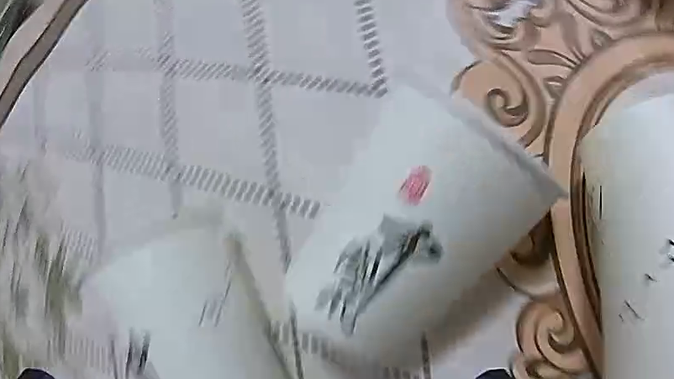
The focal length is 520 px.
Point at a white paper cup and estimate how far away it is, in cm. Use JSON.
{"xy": [438, 191], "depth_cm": 15.7}
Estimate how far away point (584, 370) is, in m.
0.177
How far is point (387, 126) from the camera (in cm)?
16.3
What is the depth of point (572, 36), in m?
0.188
